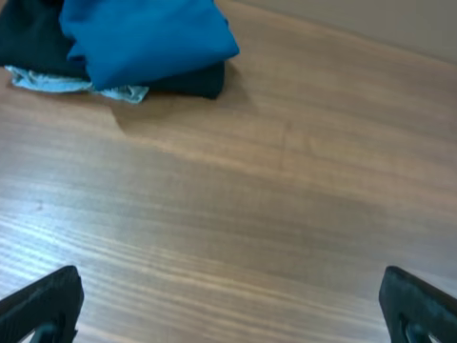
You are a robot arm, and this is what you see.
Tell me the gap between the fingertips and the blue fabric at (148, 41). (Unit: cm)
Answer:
roughly 32.3 centimetres
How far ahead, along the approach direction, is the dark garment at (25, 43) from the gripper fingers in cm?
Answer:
roughly 31.8 centimetres
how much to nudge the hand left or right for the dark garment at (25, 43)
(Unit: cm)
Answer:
left 24.5 centimetres
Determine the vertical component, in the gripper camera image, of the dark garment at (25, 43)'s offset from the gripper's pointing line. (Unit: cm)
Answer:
up 5.0 centimetres
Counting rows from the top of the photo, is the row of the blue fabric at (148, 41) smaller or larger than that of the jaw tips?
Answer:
smaller
